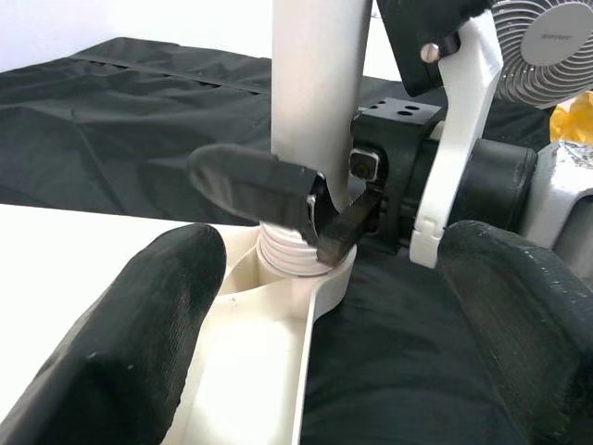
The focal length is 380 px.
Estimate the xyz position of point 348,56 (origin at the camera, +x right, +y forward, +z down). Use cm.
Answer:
(2.0, 14.4, -6.3)

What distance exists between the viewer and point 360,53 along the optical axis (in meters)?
0.15

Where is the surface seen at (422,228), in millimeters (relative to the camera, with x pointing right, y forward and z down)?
(45, 135, 3)

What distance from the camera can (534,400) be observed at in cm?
6.5

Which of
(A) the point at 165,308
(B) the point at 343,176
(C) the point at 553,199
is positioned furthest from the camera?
(B) the point at 343,176

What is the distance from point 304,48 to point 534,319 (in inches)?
4.71

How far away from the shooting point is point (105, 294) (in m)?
0.07

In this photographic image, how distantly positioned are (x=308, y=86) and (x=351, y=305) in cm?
14.9

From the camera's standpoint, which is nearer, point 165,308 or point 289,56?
point 165,308

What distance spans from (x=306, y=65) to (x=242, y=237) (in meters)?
0.13

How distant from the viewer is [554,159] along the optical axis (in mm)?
123

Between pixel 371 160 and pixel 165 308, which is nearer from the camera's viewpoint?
pixel 165 308

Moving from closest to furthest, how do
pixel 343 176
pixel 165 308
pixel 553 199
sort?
1. pixel 165 308
2. pixel 553 199
3. pixel 343 176

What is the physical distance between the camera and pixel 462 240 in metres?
0.09

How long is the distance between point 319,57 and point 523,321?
0.376 feet

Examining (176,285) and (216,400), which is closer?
(176,285)

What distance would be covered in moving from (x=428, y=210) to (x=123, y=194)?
26.3 cm

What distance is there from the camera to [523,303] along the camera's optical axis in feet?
0.22

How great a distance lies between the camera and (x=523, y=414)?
67mm

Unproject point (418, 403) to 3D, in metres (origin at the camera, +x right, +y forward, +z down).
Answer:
(0.064, 0.199, 0.098)

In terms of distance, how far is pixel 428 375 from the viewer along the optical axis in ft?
0.69

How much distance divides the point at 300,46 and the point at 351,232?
73 millimetres

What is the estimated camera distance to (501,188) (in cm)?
12.9
